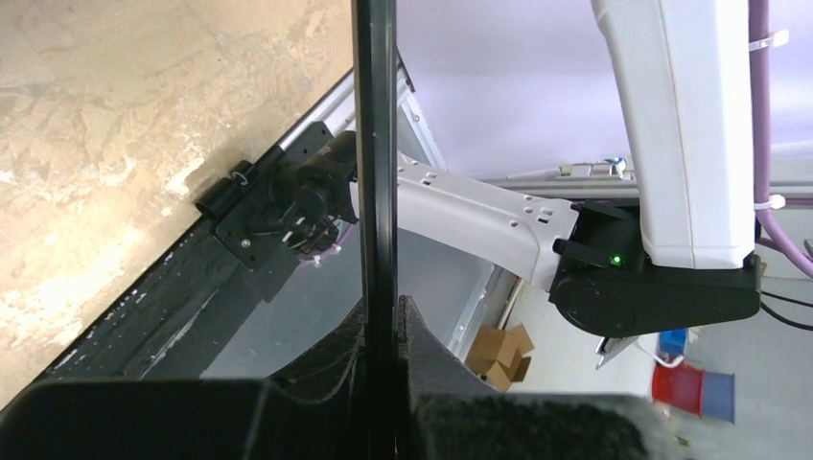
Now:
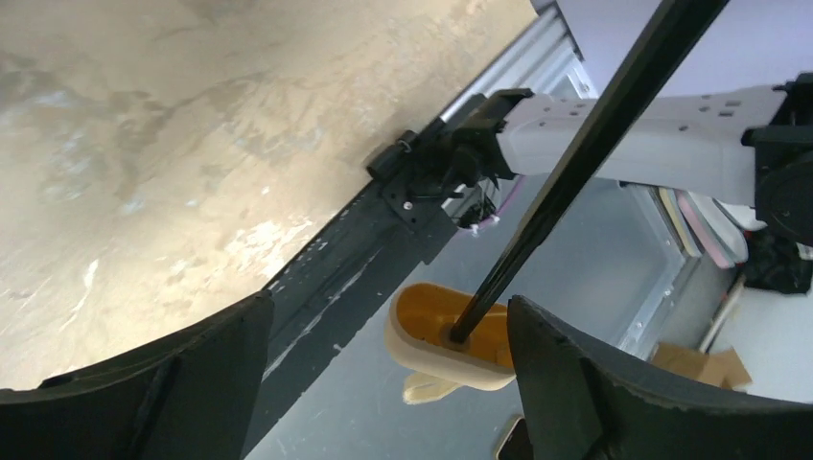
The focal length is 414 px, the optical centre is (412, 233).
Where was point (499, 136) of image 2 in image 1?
[351, 185]
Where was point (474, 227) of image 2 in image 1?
[315, 258]
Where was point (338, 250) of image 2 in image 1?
[162, 300]
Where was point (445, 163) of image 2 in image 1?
[286, 196]
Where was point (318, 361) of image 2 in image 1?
hidden
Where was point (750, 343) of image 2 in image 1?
[532, 317]
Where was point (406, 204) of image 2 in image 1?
[244, 242]
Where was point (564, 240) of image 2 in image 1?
[400, 260]
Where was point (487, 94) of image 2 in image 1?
[329, 124]
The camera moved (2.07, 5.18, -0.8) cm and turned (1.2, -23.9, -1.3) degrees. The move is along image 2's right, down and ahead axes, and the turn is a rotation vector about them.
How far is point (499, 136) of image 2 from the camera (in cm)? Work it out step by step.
Match in image 1: (351, 185)
Lens distortion: small
With the camera's turn undone = (351, 185) rotated by (-1.2, 23.9, 1.3) degrees = (528, 193)
Shift in y = 193 - 136 = 57 px
Pixels from centre = 193 - 233 = -40 px
Depth = (focal length × move down - pixels from centre × move ahead) / shift = (414 × 5.18 - (-40) × (-0.8)) / 57 = (2144.52 - 32) / 57 = 2112.52 / 57 = 37.1 cm
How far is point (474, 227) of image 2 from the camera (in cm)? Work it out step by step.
Match in image 1: (315, 258)
Lens distortion: small
With the camera's turn undone = (315, 258) rotated by (-1.2, 23.9, 1.3) degrees = (490, 266)
Shift in y = 266 - 227 = 39 px
Pixels from centre = 266 - 233 = 33 px
Depth = (focal length × move down - pixels from centre × move ahead) / shift = (414 × 5.18 - 33 × (-0.8)) / 39 = (2144.52 - (-26.4)) / 39 = 2170.92 / 39 = 55.7 cm
